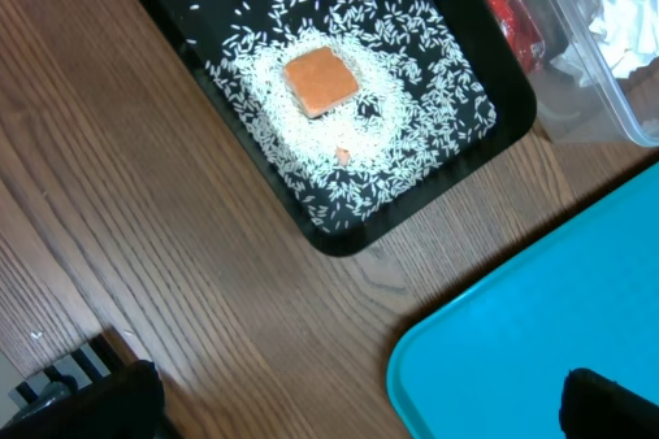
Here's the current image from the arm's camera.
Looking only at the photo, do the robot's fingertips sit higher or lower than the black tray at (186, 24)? In the photo, the robot's fingertips appear lower than the black tray at (186, 24).
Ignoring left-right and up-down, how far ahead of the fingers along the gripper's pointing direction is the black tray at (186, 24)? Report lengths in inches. Around 9.7 in to go.
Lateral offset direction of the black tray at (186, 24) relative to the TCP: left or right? Left, no doubt.
